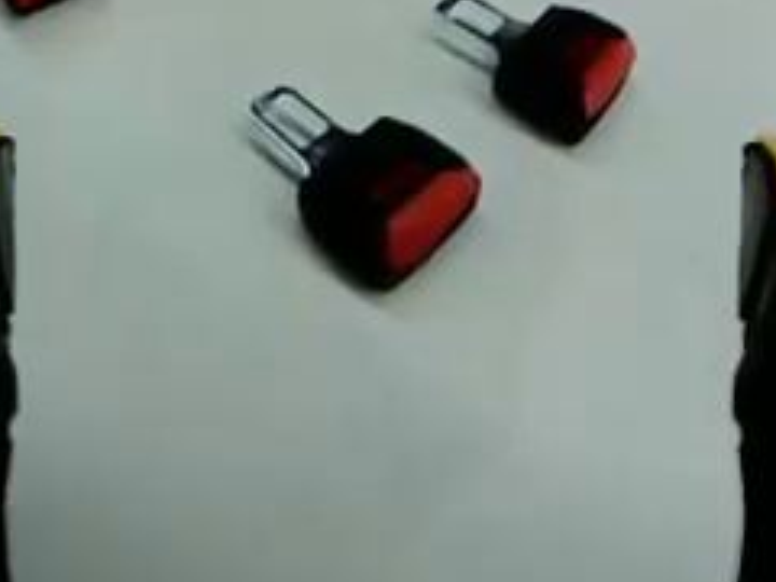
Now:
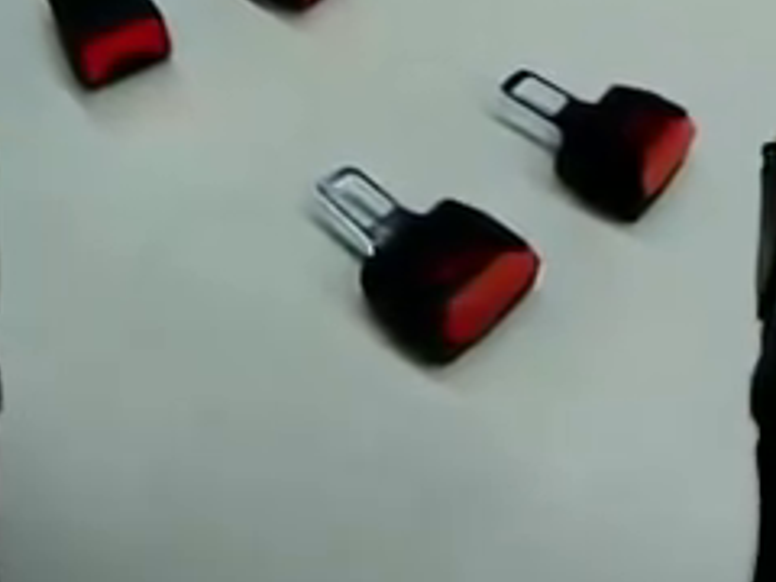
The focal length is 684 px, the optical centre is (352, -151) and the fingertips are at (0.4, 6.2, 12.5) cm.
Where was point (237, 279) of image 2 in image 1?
[171, 206]
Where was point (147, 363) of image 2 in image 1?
[82, 298]
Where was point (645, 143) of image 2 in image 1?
[584, 66]
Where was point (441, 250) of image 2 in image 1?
[378, 170]
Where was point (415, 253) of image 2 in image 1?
[352, 174]
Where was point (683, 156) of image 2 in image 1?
[624, 78]
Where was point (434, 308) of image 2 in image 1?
[373, 231]
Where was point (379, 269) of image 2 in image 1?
[316, 192]
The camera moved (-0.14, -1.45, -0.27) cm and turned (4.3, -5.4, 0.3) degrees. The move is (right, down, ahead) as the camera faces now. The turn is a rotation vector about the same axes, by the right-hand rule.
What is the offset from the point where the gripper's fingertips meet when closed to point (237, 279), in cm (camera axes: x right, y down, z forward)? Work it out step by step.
In image 1: (171, 206)
Lens distortion: too large to triangulate
Depth by eye ≈ 21.0 cm
Right of the camera ≈ -4.2 cm
Down from the camera ≈ 15.6 cm
From the fingertips = (right, down, depth) − fingertips = (-4.2, 15.6, 21.0) − (0.4, 6.2, 12.5) = (-4.6, 9.4, 8.5) cm
Between the fingers? no
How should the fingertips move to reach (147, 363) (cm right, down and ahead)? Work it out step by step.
In image 1: (82, 298)
Lens distortion: too large to triangulate
Depth by eye ≈ 17.5 cm
Right of the camera ≈ -7.0 cm
Down from the camera ≈ 17.4 cm
From the fingertips = (right, down, depth) − fingertips = (-7.0, 17.4, 17.5) − (0.4, 6.2, 12.5) = (-7.4, 11.2, 5.0) cm
Between the fingers? no
